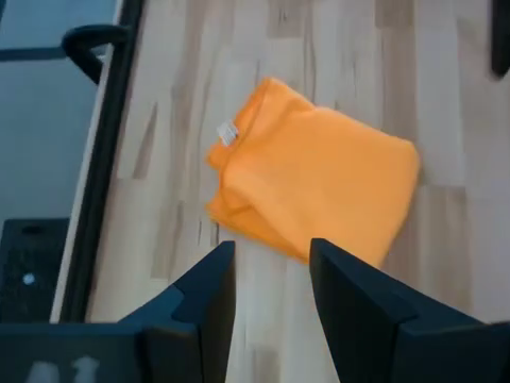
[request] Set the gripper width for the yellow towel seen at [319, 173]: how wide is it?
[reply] 20.3 cm
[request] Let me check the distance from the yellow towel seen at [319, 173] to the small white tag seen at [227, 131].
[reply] roughly 11.4 cm
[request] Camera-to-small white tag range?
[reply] Around 39.4 cm.
